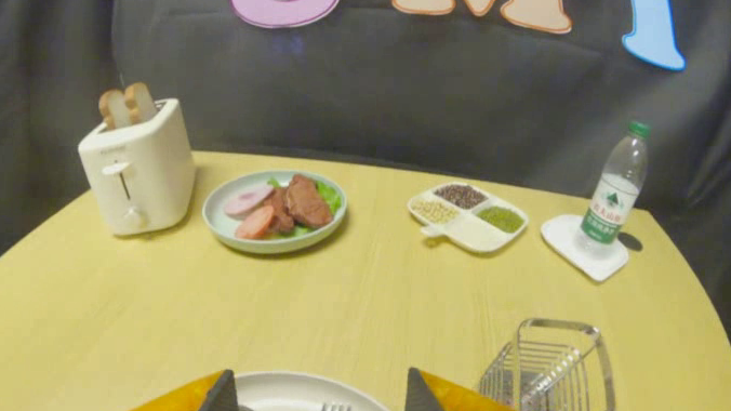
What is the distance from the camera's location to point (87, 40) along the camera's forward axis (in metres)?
0.571

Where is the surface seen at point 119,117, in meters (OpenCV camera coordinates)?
(-0.344, -0.156, 0.405)

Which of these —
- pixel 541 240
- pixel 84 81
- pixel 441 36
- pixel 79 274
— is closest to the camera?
pixel 79 274

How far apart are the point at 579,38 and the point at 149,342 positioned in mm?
818

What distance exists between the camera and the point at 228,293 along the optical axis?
35.9cm

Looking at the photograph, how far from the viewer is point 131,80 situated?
70.5 cm

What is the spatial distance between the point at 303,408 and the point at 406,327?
0.453 feet

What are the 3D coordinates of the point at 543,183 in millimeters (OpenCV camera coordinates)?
(363, -59, 659)

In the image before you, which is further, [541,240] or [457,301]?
[541,240]

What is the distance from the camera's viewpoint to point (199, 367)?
26.9cm

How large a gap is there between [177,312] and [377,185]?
392 millimetres

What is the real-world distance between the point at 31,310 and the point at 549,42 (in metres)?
0.933

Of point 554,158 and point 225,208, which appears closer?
point 225,208

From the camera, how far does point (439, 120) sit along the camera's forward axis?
645mm

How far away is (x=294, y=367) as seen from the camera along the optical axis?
28.1 cm

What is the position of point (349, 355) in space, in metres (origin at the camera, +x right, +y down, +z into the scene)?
(-0.012, 0.156, 0.298)

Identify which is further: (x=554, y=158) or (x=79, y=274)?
(x=554, y=158)

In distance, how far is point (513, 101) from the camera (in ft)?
1.933

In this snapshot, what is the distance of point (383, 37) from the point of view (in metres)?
0.575

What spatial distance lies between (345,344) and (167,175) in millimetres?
343

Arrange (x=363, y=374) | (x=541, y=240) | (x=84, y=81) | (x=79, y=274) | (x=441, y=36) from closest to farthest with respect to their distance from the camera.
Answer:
(x=363, y=374), (x=79, y=274), (x=541, y=240), (x=441, y=36), (x=84, y=81)

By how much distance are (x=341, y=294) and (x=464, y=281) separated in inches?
5.67

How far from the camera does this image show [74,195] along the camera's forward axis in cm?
70.5
